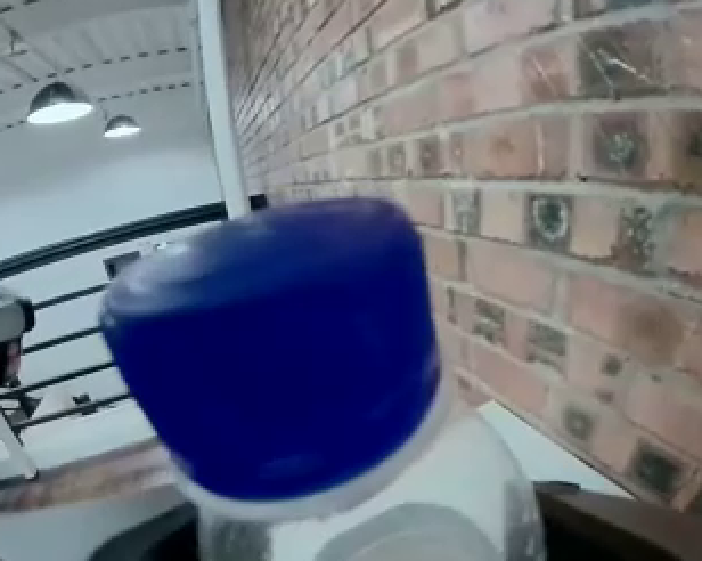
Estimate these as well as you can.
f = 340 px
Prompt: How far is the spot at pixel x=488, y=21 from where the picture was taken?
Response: 25.9 cm

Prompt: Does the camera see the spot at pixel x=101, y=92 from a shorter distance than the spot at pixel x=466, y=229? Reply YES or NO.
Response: NO

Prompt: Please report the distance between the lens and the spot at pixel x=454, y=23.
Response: 29.7 cm

